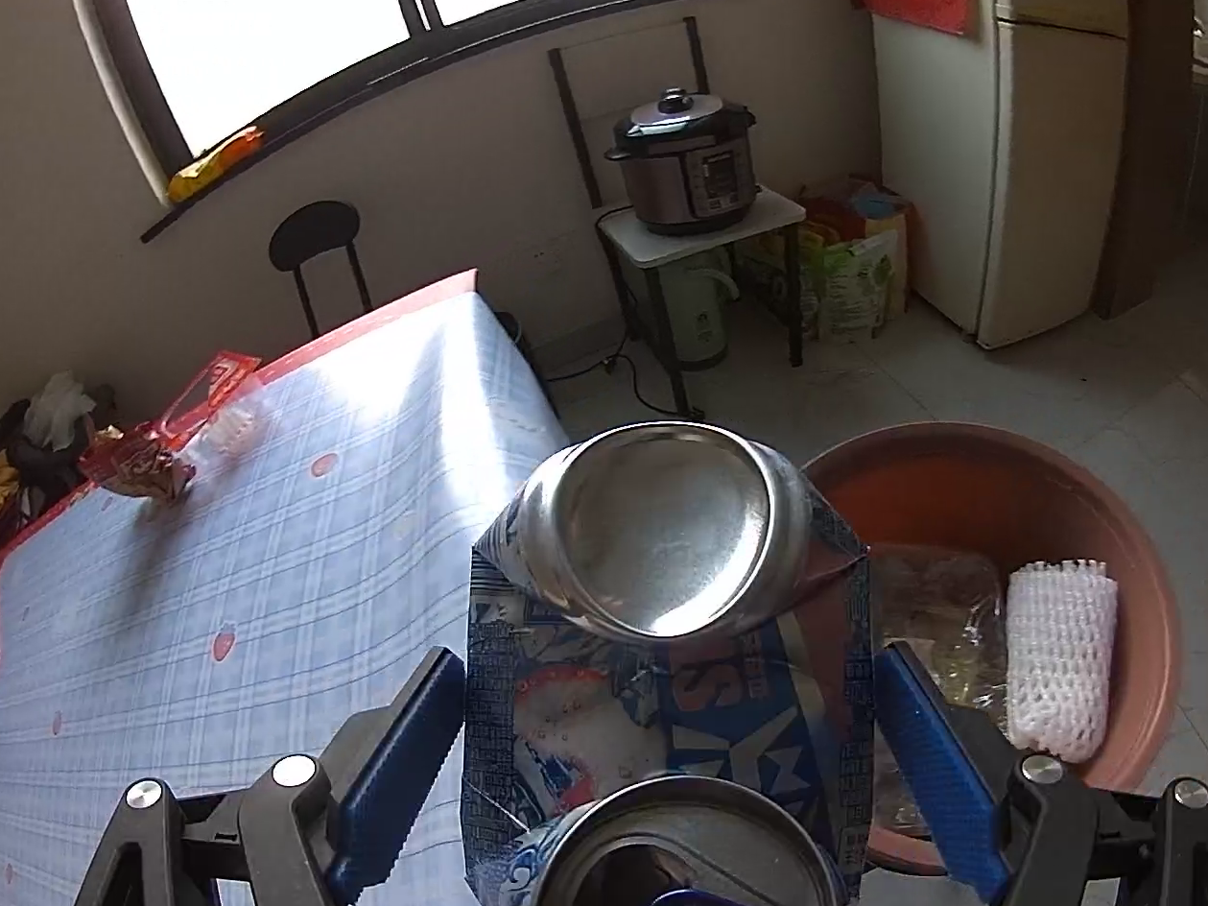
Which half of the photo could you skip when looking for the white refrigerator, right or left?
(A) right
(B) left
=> B
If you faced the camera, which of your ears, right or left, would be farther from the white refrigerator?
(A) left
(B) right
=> B
